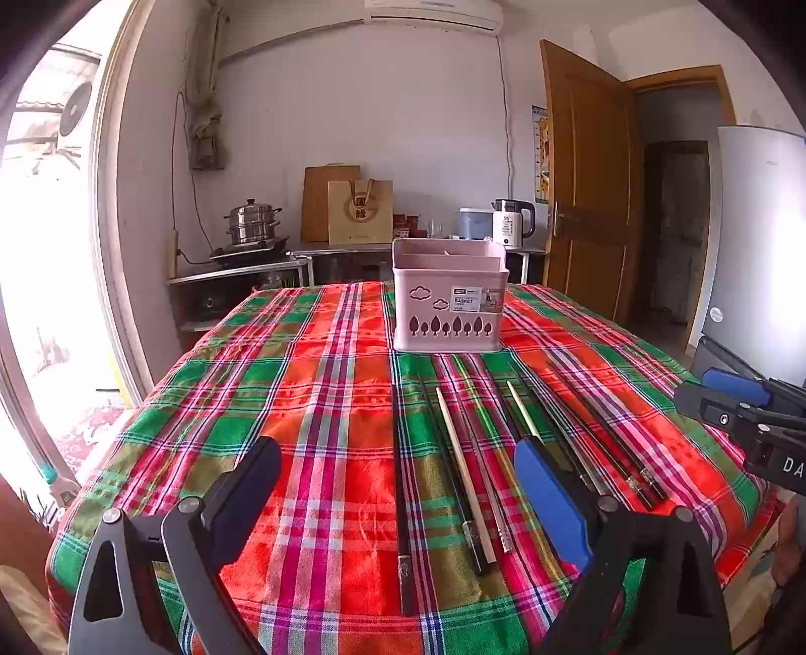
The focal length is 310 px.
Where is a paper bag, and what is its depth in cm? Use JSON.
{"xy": [359, 208], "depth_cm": 133.9}
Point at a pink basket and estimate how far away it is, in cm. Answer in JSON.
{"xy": [449, 282], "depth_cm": 36.6}
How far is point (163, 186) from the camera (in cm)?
97.4
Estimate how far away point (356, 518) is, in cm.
18.2
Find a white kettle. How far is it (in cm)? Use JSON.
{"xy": [508, 217], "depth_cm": 124.9}
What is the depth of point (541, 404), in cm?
29.0
